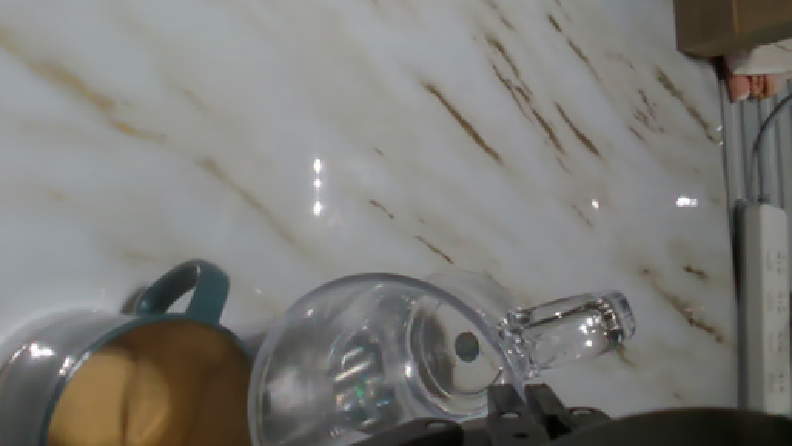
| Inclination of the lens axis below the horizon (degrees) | 51 |
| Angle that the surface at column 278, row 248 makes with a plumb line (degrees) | 90 |
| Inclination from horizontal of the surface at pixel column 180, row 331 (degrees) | 6 |
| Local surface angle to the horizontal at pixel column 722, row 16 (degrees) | 87 |
